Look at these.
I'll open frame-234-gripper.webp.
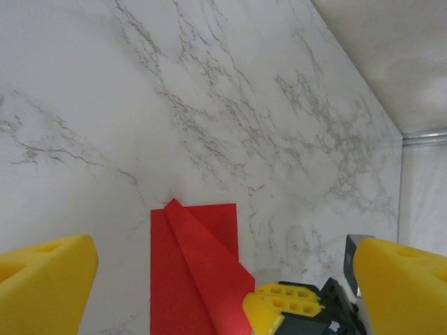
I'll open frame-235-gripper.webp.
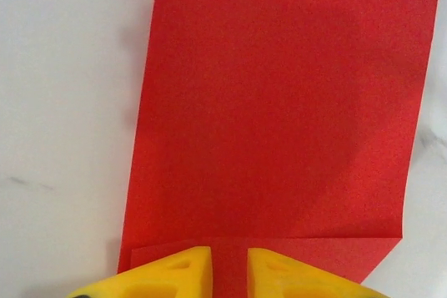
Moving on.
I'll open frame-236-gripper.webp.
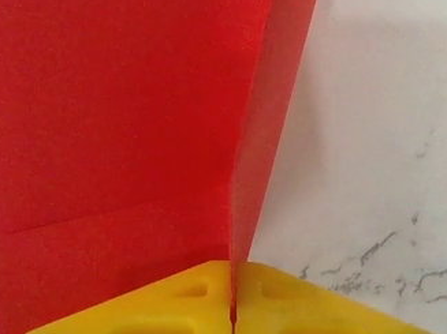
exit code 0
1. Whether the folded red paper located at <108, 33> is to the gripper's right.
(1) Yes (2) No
2
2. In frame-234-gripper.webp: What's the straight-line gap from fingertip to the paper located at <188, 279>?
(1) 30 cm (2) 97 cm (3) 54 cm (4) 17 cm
4
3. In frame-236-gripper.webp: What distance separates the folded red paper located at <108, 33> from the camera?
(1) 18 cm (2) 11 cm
2
